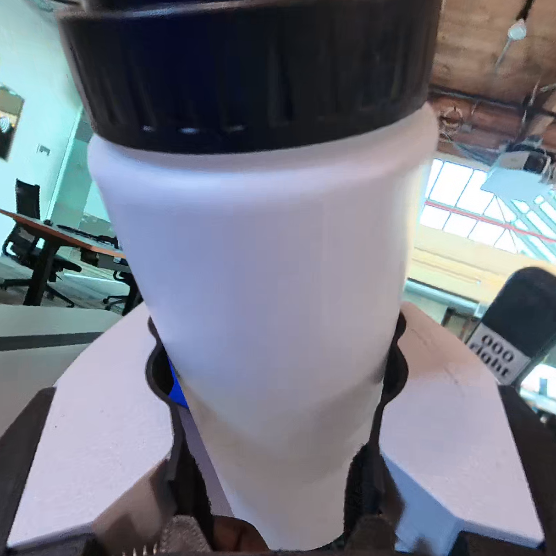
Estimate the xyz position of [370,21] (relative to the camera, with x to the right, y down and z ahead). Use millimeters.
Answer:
(12, -32, 52)

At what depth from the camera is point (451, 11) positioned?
3281mm

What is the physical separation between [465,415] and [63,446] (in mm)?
83

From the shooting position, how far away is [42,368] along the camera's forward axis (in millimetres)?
455

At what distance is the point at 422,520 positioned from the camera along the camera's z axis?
2.34 inches

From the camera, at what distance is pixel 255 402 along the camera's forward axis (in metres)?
0.086

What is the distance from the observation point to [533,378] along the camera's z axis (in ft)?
15.100

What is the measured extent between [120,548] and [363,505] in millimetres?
54

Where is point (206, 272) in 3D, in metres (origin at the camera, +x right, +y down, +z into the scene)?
(-0.012, 0.000, 0.066)

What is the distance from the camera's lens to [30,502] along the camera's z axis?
0.058 metres

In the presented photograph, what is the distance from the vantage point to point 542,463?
6.4cm

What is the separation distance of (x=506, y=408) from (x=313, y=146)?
6.8 centimetres

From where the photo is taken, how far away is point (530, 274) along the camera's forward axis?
231 mm

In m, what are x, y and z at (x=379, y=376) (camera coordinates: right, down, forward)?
(0.029, 0.028, 0.100)

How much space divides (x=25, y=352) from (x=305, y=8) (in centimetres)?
57.0

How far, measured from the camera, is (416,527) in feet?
0.199
